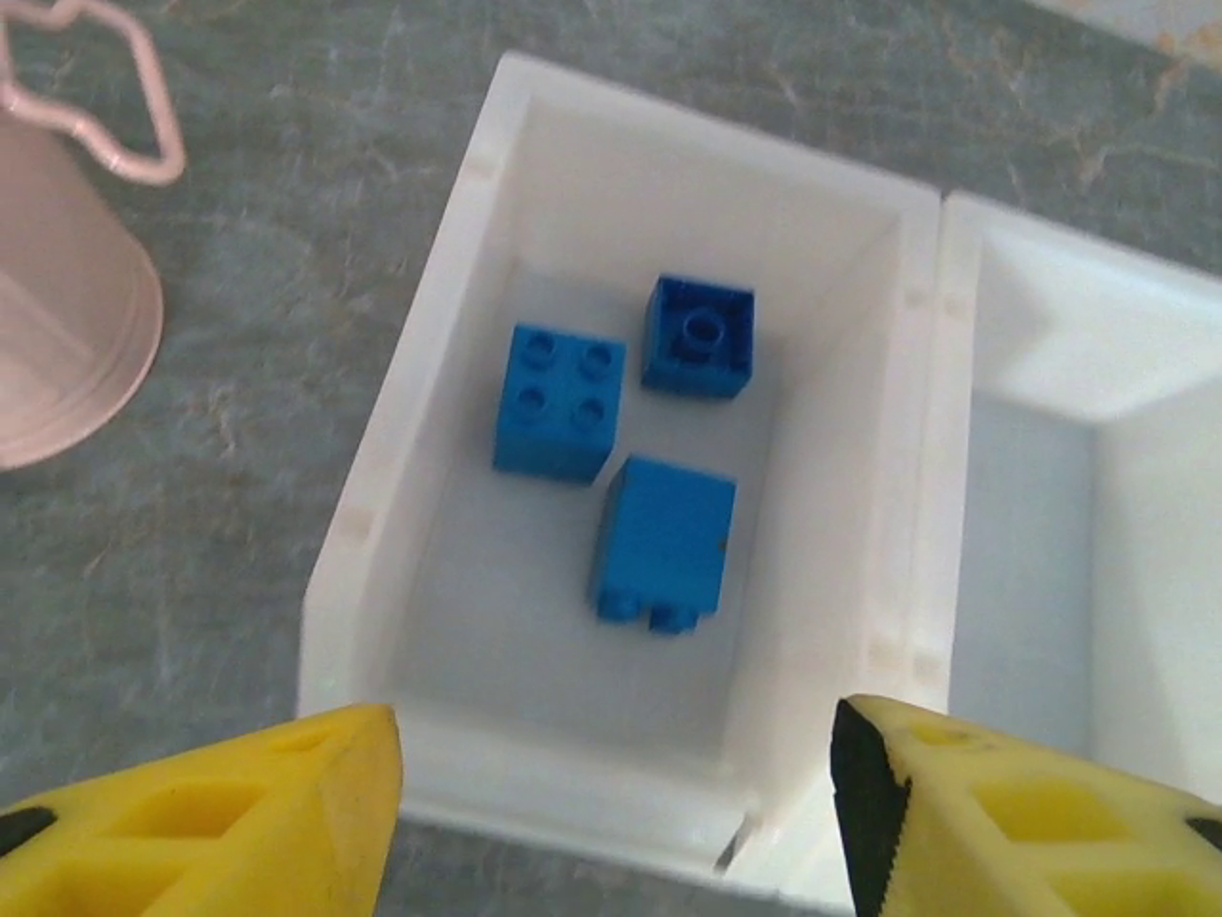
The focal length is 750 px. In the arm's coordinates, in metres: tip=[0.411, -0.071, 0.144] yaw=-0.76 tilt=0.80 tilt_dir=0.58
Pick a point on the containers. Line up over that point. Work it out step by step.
Containers: pixel (480, 209)
Where the gripper would land: (515, 723)
Offset right in the picture ≈ -0.019 m
Offset up in the picture ≈ 0.113 m
Picture right, in the arm's axes = (cos(yaw), sin(yaw)) = (cos(-0.76), sin(-0.76)) = (0.725, -0.689)
Picture up, in the arm's axes = (-sin(yaw), cos(yaw)) = (0.689, 0.725)
Move = offset right · picture right + offset up · picture up = -0.019 · (0.725, -0.689) + 0.113 · (0.689, 0.725) = (0.064, 0.095) m
New position = tip + move = (0.411, -0.071) + (0.064, 0.095) = (0.475, 0.024) m
Length of the move = √(0.064² + 0.095²) = 0.115 m
Lined up before the move (within 0.02 m)? 0.115 ≥ 0.02, so no
